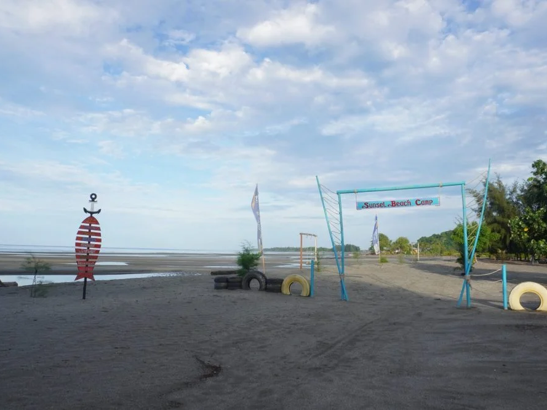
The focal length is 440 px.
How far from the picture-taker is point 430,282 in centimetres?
2152

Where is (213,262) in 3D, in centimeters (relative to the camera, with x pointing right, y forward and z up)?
(-673, 5000, -648)

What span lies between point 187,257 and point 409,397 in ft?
214

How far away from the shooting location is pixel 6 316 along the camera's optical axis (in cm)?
1029

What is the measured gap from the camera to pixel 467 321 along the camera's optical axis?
1041 centimetres

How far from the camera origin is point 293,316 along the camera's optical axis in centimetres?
1125

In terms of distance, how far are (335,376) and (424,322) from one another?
207 inches

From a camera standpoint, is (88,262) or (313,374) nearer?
(313,374)

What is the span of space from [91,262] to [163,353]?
723 centimetres

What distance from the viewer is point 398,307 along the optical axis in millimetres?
13334

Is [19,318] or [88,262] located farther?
[88,262]

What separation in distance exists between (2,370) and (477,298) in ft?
46.6

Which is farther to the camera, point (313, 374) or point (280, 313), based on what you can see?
point (280, 313)

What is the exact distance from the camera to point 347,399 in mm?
5127

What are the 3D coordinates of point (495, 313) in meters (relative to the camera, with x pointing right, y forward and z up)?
(5.79, 11.38, -2.85)

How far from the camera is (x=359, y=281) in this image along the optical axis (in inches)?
864

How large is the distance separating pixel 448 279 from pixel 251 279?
11892 millimetres

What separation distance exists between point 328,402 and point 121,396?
7.94 feet

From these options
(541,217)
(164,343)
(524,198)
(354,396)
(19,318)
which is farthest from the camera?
(524,198)

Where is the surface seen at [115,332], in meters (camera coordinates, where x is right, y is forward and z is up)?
(-3.08, 8.68, -2.49)

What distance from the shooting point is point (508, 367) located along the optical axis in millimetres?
6303

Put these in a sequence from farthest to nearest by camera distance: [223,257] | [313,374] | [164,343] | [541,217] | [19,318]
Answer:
[223,257] > [541,217] > [19,318] > [164,343] > [313,374]

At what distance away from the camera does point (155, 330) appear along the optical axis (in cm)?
903
